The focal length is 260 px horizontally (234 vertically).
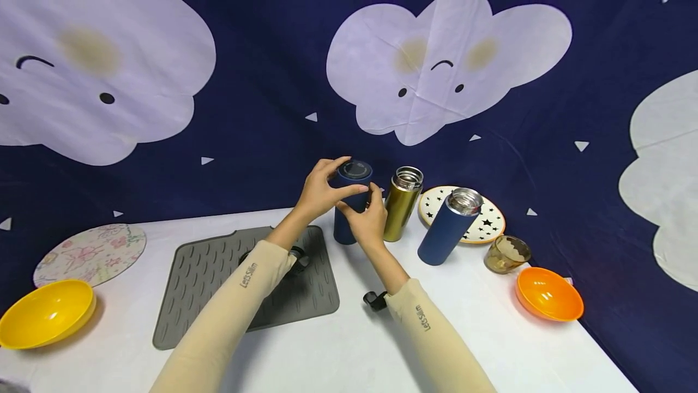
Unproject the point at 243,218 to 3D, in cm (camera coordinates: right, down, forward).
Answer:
(-25.5, 5.8, 63.4)

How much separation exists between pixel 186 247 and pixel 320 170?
1.199 ft

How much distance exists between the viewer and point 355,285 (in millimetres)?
532

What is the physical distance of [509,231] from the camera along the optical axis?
0.660 m

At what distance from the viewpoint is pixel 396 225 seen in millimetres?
586

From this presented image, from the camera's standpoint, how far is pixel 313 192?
424mm

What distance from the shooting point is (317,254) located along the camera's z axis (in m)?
0.578

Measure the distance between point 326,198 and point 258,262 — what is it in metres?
0.150

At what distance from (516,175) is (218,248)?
72.4cm

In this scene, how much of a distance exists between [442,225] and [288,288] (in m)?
0.332

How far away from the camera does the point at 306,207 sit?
410 millimetres

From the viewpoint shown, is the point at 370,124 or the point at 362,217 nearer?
the point at 362,217

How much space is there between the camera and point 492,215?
0.686 m

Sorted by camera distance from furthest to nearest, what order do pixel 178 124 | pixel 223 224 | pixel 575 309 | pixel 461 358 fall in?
pixel 223 224 > pixel 575 309 > pixel 178 124 > pixel 461 358

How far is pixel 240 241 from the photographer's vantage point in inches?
22.73

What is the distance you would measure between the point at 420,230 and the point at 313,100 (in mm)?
419

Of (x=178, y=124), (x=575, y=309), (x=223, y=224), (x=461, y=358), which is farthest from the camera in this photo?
(x=223, y=224)

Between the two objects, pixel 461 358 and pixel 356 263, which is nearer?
pixel 461 358

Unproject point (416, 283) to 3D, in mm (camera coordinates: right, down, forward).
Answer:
(109, 151, 405)

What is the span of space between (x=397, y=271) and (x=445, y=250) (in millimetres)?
174

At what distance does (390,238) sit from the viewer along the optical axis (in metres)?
0.622

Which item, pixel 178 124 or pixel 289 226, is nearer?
pixel 289 226

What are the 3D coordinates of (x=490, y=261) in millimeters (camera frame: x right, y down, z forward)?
(317, 158, 570)
